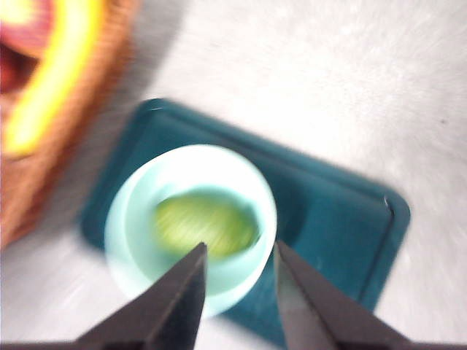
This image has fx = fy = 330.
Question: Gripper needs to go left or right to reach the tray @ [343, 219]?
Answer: right

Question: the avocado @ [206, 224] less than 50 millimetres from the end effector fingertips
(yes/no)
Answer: no

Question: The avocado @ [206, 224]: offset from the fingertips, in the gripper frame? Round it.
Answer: left by 2 centimetres / down by 5 centimetres / forward by 11 centimetres

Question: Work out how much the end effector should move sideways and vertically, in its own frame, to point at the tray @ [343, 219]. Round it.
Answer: right by 9 centimetres / down by 6 centimetres

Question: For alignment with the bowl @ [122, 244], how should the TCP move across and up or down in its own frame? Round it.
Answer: left by 9 centimetres / down by 7 centimetres

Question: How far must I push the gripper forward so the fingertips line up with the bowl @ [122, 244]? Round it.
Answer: about 11 centimetres

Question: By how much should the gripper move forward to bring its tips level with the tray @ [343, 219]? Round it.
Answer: about 14 centimetres

